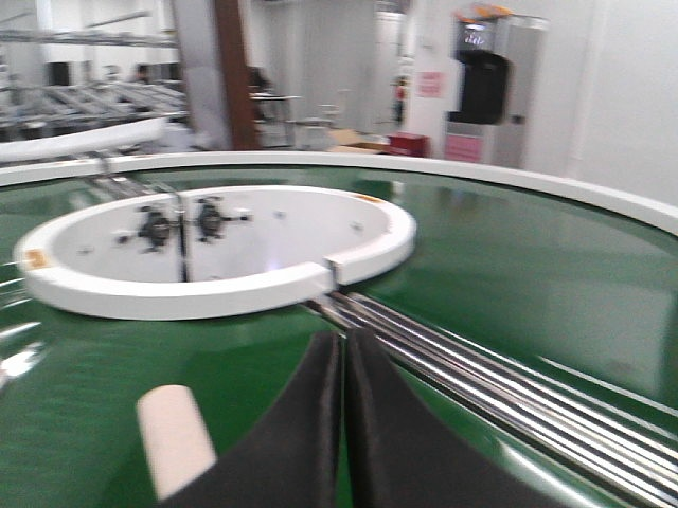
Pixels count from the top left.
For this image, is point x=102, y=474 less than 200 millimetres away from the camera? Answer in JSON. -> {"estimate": false}
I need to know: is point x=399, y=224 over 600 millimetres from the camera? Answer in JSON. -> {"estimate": true}
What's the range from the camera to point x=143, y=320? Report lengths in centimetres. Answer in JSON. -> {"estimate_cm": 63}
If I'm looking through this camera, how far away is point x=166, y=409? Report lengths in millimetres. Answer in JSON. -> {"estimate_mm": 390}
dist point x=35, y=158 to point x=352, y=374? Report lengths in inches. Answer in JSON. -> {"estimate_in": 77}
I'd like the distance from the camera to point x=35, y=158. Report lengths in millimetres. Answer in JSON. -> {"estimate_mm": 1748}
